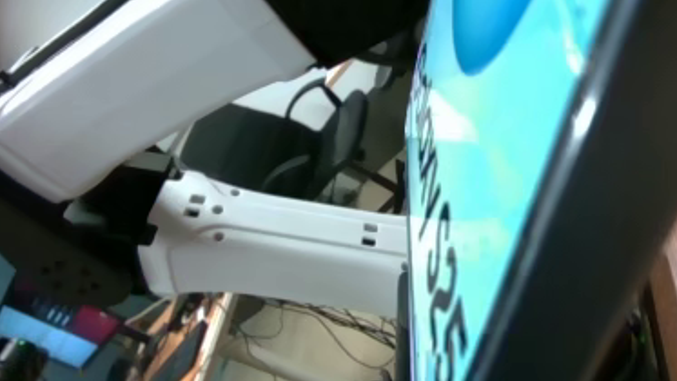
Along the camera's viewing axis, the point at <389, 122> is 254cm out.
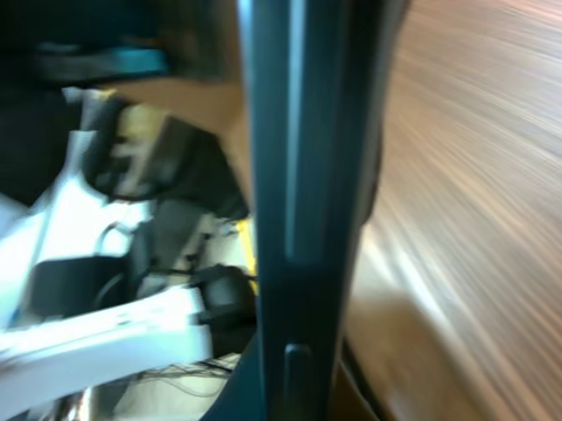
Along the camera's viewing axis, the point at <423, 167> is 39cm out.
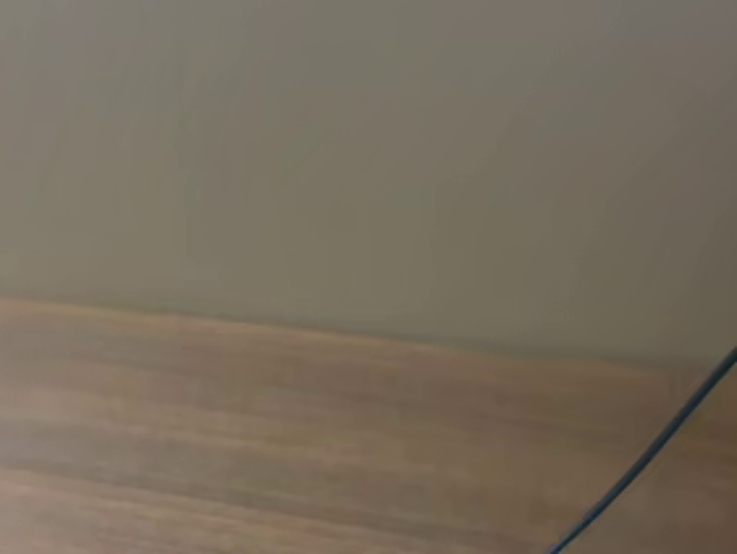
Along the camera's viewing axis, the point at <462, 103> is 58cm out.
